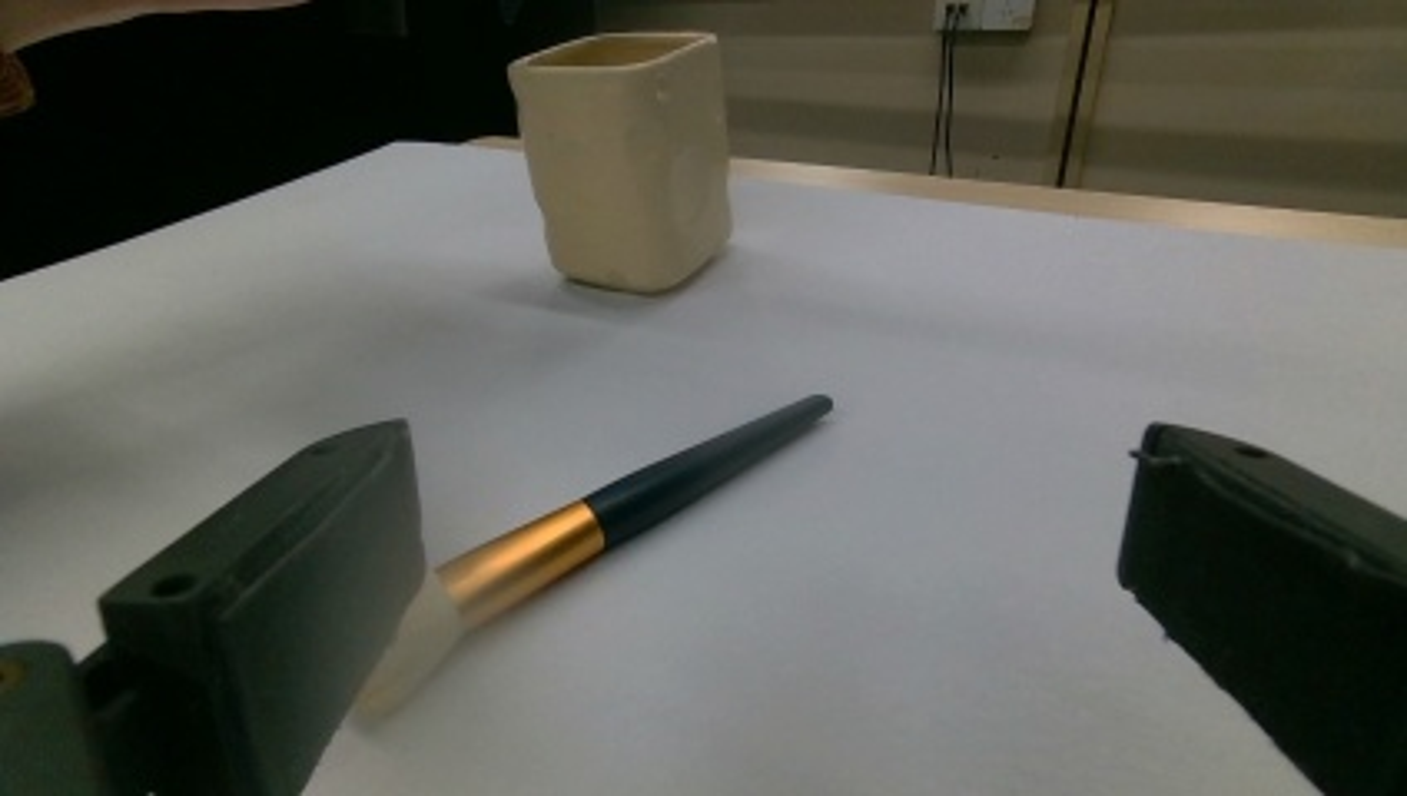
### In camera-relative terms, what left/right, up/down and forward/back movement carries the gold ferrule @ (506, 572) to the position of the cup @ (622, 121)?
2 cm to the right / 17 cm up / 10 cm forward

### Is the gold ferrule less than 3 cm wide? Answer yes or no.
yes

